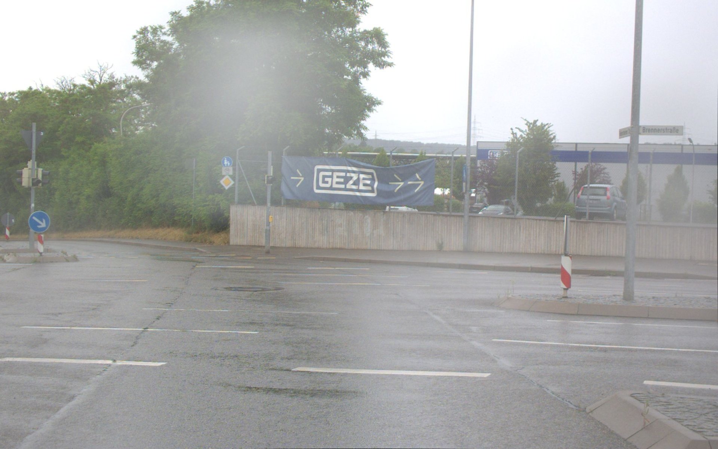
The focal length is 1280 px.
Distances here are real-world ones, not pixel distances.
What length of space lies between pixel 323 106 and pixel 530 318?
104 ft

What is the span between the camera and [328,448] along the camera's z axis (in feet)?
26.1

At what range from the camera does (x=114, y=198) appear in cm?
7970

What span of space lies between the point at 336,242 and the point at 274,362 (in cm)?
3129

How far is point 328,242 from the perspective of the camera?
4413 cm

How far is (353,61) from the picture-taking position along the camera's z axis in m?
48.1

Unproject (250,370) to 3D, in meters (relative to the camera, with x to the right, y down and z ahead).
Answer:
(-0.97, 1.37, 11.73)

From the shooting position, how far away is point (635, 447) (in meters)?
8.04

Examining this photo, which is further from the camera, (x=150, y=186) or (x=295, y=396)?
(x=150, y=186)

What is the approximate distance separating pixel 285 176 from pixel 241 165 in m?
2.56

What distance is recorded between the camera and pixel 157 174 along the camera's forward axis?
70.9 metres

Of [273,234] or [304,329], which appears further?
[273,234]

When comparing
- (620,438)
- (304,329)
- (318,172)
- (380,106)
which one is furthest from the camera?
(380,106)

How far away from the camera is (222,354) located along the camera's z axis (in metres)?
13.1

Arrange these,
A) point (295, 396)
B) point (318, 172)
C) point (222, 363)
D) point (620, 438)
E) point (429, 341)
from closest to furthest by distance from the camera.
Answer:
point (620, 438), point (295, 396), point (222, 363), point (429, 341), point (318, 172)

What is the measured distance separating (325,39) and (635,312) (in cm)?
3246

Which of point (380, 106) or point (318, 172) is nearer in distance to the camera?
point (318, 172)

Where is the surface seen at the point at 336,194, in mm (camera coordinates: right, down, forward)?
(-685, -888, 43889)

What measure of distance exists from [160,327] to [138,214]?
57.4 m

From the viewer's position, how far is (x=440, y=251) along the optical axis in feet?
132

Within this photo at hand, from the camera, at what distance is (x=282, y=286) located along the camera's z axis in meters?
24.5

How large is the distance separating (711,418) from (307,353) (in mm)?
5501

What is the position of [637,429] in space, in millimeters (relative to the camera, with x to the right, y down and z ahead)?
(1887, 1395, 8606)
